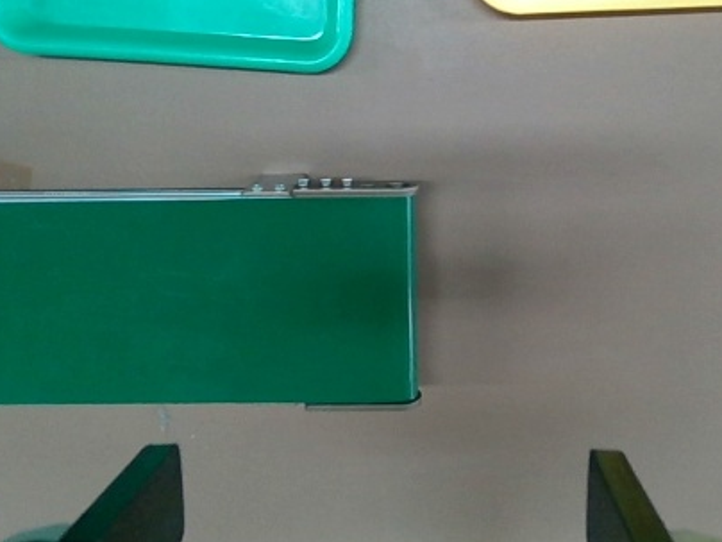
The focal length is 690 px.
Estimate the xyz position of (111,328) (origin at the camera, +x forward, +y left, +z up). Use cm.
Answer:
(50.0, 17.0, -3.8)

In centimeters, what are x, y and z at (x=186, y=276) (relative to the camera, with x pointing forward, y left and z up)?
(48.3, 11.6, -0.3)

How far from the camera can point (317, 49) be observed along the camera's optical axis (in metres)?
0.48

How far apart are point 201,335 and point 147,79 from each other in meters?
0.19

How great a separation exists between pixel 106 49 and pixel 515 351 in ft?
1.23

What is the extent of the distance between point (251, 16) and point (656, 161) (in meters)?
0.32

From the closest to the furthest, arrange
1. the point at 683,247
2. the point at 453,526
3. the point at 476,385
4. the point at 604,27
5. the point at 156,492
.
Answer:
1. the point at 156,492
2. the point at 604,27
3. the point at 683,247
4. the point at 476,385
5. the point at 453,526

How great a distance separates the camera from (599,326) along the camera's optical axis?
53.8 cm

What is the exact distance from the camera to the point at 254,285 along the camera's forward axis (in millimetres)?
480

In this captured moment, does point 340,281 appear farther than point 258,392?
No

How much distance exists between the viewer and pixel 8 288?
0.50 meters

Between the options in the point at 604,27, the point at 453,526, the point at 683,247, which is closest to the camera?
the point at 604,27

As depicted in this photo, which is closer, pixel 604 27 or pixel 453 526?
pixel 604 27

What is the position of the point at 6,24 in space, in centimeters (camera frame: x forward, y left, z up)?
(49.1, 24.4, 17.1)

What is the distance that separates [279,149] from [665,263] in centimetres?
30.8

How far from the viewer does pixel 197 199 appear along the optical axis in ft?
1.53

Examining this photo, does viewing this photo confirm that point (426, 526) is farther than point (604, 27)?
Yes

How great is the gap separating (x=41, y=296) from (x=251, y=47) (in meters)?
0.22

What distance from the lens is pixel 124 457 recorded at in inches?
24.45

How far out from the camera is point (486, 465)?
0.59 metres

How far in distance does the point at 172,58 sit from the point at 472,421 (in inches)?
14.29

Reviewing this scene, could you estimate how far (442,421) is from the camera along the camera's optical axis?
0.58 meters

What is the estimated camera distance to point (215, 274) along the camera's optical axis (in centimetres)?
48.1
